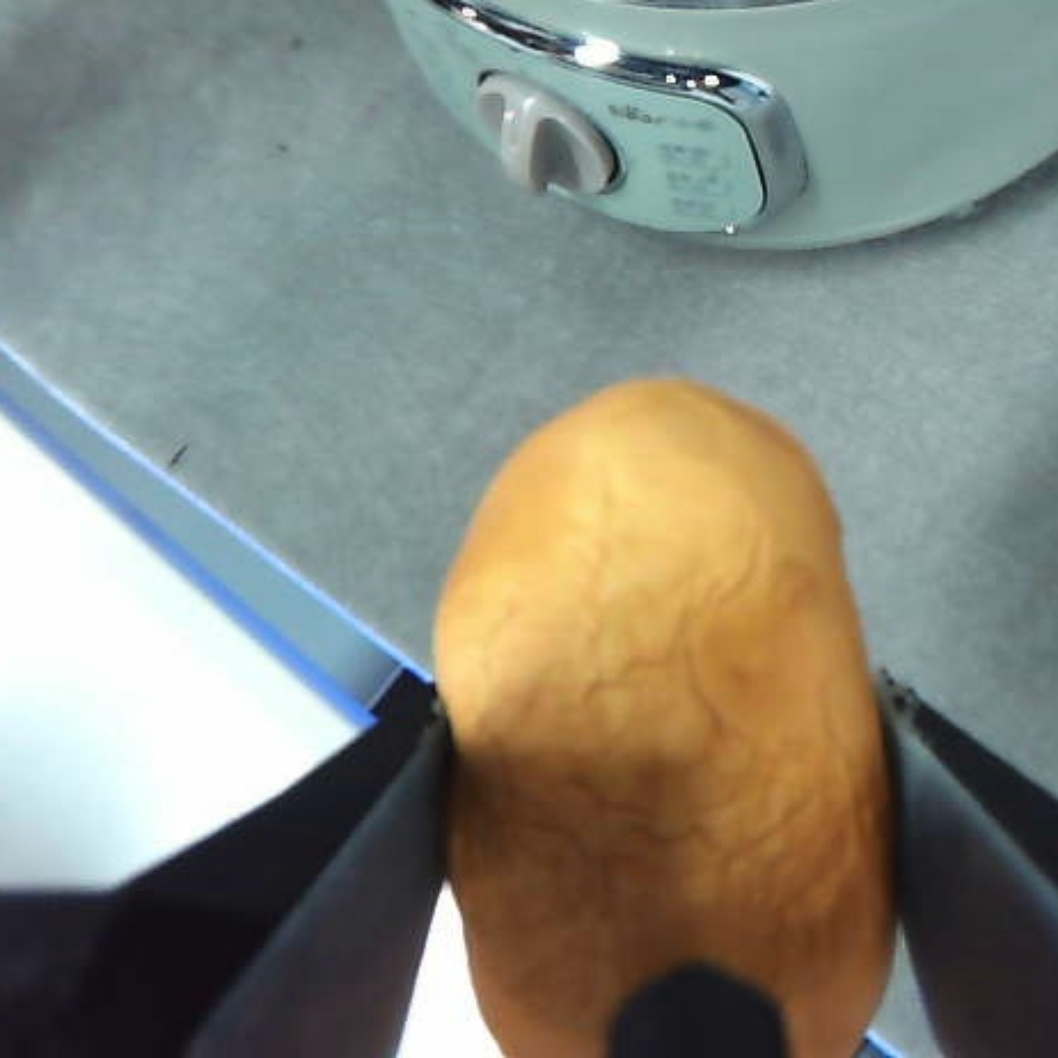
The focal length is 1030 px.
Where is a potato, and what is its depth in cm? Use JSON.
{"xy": [662, 740], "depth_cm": 10.3}
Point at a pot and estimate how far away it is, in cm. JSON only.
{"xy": [850, 97], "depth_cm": 24.3}
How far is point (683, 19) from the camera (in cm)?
22.4
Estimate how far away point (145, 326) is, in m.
0.38
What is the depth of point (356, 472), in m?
0.35
